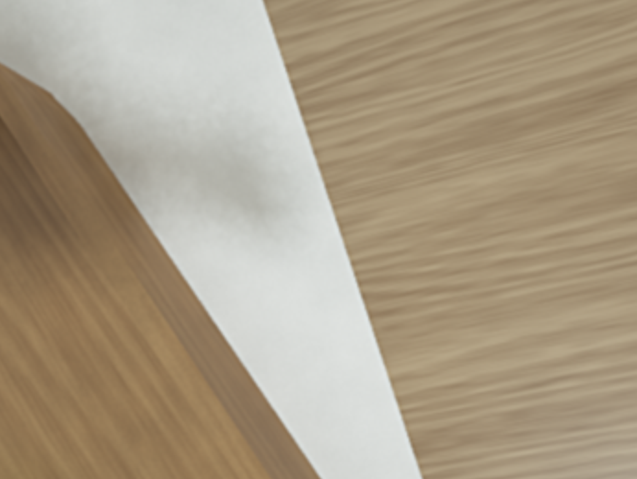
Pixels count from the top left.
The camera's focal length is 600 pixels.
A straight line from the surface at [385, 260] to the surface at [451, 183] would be 32 mm long.
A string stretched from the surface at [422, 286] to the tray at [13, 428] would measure 155 mm.
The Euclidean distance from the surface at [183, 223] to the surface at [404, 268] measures 79 mm.
